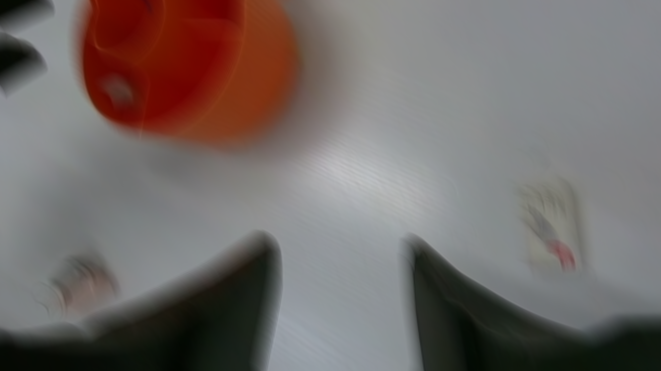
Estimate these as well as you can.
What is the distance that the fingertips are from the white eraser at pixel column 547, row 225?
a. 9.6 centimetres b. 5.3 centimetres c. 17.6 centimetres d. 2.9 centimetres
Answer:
c. 17.6 centimetres
